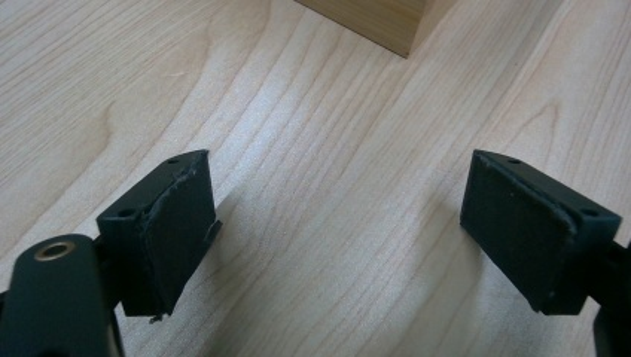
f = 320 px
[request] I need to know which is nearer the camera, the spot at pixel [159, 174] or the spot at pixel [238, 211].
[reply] The spot at pixel [159, 174].
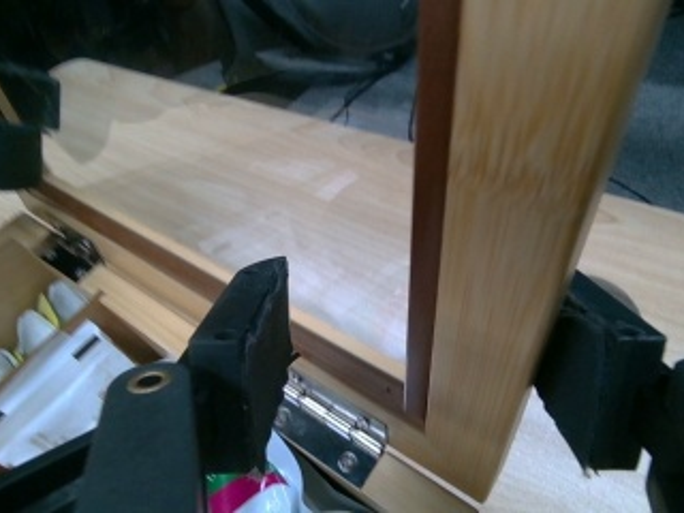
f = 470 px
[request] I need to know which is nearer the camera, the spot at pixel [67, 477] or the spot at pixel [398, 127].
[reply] The spot at pixel [67, 477].
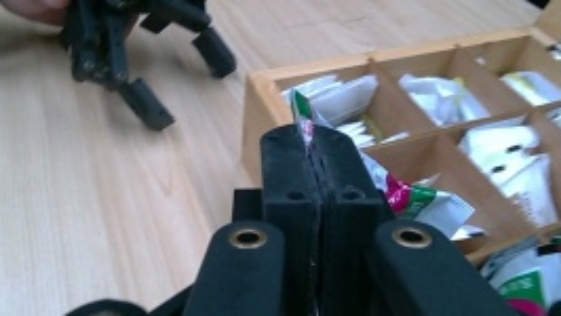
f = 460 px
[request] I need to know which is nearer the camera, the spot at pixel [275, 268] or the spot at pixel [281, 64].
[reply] The spot at pixel [275, 268].
